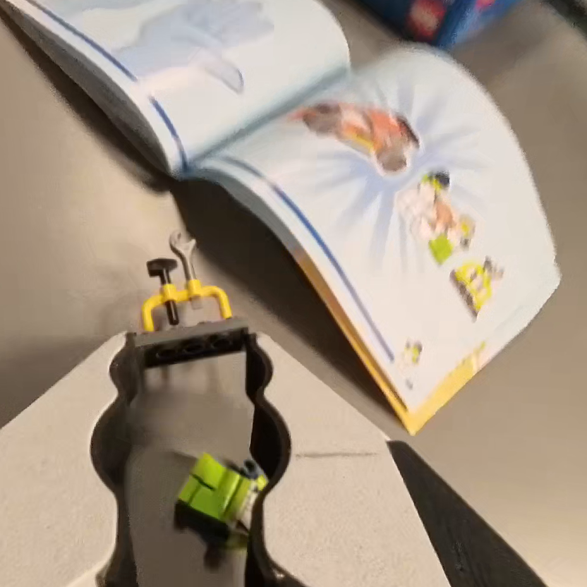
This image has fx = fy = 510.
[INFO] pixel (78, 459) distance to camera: 81mm.
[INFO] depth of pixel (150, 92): 193mm.
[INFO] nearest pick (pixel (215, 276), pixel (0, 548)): Pixel (0, 548).
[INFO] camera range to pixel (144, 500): 135mm.
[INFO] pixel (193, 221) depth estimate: 193mm.
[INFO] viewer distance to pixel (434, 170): 201mm.
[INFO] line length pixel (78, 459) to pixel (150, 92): 151mm.
